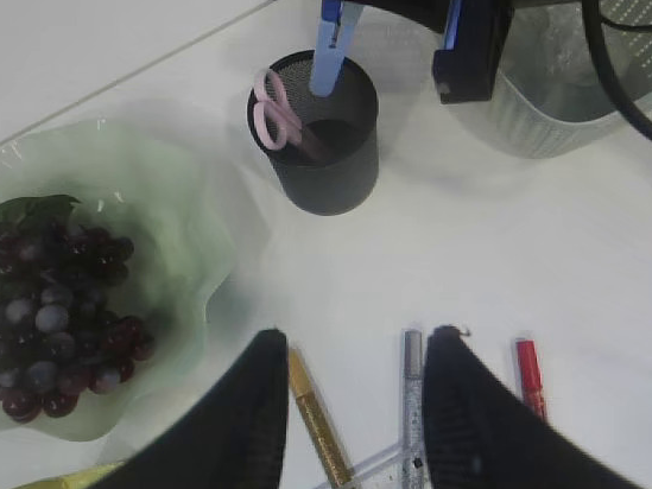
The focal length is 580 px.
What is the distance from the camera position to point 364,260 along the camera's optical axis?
1.478 feet

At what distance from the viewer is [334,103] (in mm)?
428

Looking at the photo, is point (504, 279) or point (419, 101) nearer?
point (504, 279)

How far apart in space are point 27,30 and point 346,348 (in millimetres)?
417

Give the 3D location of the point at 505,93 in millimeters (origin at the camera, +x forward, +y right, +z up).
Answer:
(392, 123, 104)

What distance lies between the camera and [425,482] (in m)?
0.40

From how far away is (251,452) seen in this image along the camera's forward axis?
8.6cm

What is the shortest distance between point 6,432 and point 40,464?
37mm

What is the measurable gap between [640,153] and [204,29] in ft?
1.26

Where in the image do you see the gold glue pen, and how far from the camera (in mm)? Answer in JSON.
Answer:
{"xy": [322, 434], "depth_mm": 407}

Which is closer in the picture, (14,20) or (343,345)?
(343,345)

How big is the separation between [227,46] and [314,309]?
250 mm

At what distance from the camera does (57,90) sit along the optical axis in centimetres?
52.7

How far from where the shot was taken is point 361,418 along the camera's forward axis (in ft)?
1.37

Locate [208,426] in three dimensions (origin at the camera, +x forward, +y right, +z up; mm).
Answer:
(84, -16, -25)

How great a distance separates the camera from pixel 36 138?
448mm

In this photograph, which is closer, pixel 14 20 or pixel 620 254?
pixel 620 254

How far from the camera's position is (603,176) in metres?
0.45
